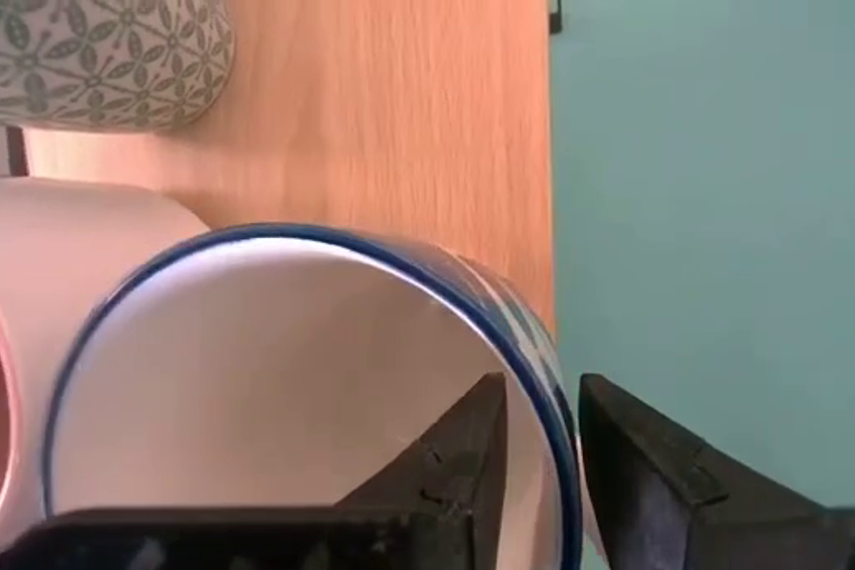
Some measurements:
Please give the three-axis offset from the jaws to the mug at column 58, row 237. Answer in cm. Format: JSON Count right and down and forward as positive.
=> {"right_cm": -11.7, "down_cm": -2.6, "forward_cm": 3.0}
